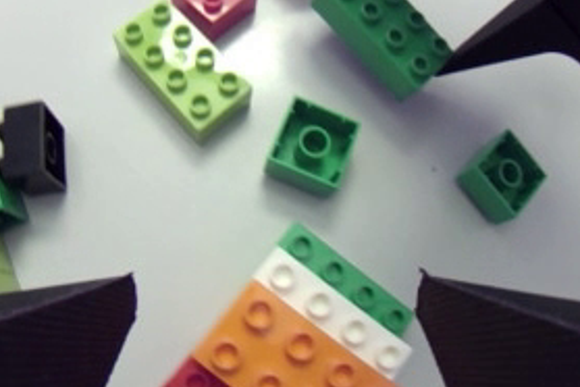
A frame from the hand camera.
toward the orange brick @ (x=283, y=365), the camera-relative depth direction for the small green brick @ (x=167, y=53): closer
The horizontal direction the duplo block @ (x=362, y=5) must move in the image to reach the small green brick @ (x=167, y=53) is left.
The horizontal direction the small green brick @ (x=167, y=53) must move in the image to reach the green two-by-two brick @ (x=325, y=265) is right.
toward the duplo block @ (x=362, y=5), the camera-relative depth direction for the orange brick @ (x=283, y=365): farther
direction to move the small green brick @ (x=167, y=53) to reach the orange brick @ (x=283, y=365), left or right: right
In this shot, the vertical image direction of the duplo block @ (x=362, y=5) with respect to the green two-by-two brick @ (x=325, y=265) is up.
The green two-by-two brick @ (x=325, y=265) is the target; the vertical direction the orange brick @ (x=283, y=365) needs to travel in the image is up.
